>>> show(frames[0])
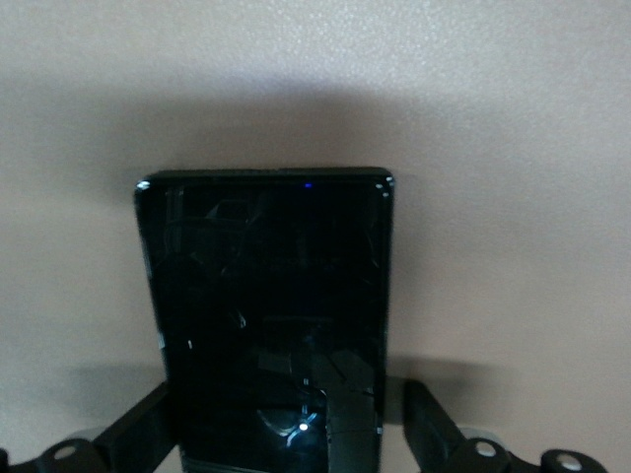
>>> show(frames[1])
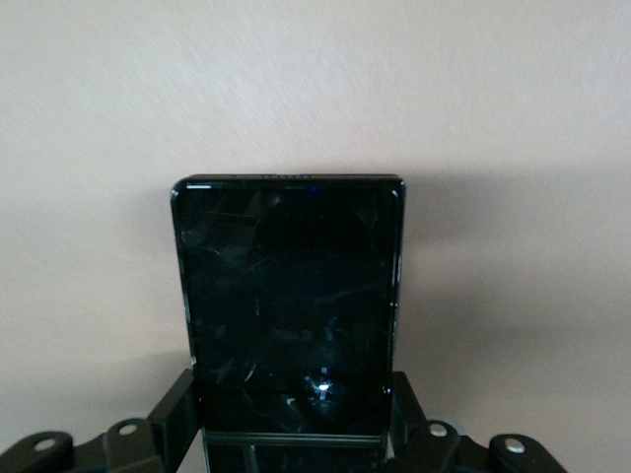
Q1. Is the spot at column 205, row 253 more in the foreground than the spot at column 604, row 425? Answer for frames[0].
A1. Yes

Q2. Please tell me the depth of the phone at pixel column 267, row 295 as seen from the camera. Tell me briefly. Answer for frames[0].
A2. It's 11.2 centimeters away.

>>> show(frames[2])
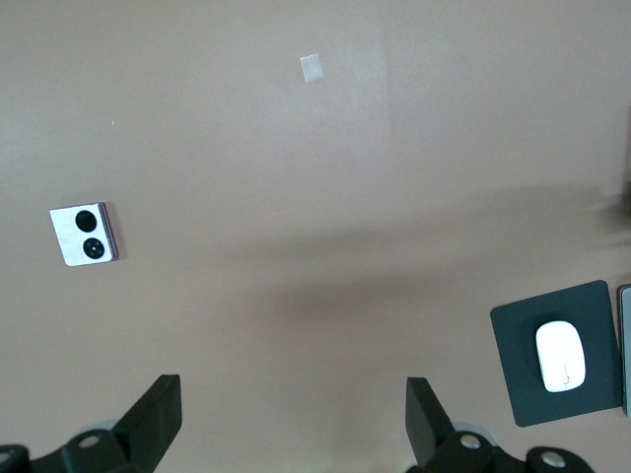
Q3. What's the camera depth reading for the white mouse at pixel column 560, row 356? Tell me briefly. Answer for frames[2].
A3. Roughly 53.0 centimeters from the viewpoint.

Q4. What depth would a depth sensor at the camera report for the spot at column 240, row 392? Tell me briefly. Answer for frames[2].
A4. Close to 59.9 centimeters.

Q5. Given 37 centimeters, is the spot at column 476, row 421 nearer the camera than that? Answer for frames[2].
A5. No

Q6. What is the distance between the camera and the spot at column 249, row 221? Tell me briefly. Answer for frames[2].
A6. The camera is 53.4 centimeters from the spot at column 249, row 221.

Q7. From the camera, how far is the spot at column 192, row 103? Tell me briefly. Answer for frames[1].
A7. That's 14.2 centimeters.

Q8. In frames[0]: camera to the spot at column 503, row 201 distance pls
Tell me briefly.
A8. Roughly 11.3 centimeters.

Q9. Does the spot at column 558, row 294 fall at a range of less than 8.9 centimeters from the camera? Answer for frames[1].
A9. No

